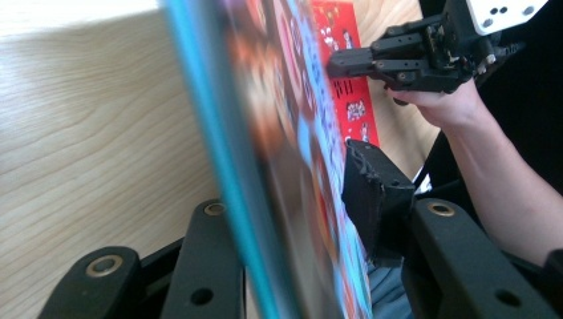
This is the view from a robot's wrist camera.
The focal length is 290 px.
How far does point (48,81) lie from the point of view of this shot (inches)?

Its depth is about 6.2 in.

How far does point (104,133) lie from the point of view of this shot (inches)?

Its depth is about 6.9 in.

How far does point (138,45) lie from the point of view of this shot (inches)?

Its depth is about 7.4 in.

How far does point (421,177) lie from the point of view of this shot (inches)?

Its depth is about 17.2 in.

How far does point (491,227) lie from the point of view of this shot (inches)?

Its depth is about 14.3 in.

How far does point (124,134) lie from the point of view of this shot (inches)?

Its depth is about 7.1 in.

